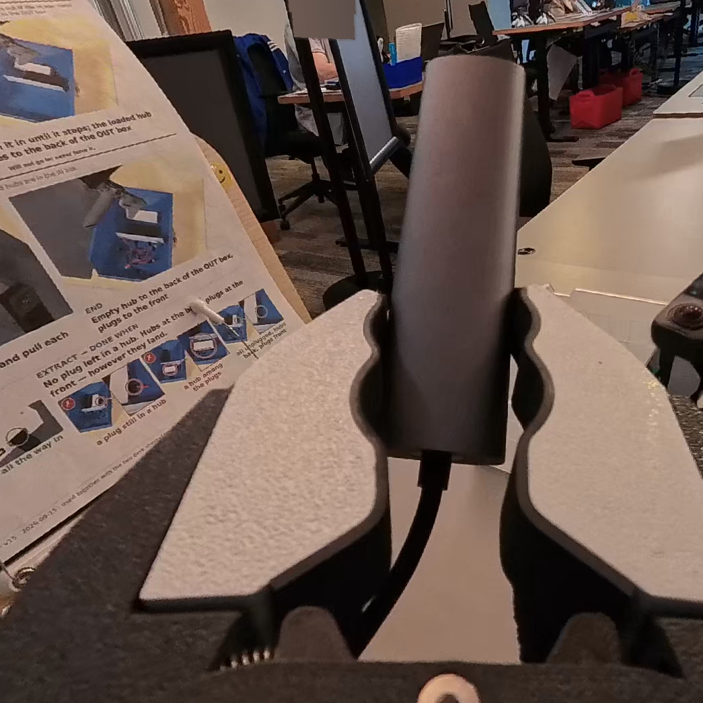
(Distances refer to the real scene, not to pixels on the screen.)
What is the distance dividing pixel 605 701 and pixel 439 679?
0.015m

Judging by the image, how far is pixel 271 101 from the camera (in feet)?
10.920

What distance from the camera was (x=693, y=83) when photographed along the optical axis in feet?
6.455

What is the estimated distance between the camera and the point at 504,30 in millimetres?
4024

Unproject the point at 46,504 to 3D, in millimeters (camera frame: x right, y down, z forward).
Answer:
(-178, 90, 378)

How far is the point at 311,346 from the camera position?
0.107m

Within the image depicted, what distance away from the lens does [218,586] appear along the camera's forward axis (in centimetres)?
6.9

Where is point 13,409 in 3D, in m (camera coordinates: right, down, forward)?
(-0.197, 0.032, 0.377)

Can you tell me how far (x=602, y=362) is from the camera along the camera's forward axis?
0.307 feet

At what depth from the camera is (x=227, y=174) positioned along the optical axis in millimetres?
476

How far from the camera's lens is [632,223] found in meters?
0.992

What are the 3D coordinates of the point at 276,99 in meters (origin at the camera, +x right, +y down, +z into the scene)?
(-0.417, -1.554, 3.379)

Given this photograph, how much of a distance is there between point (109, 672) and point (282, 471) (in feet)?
0.094

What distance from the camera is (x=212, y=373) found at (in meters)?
0.448

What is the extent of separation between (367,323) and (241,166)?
0.949 m
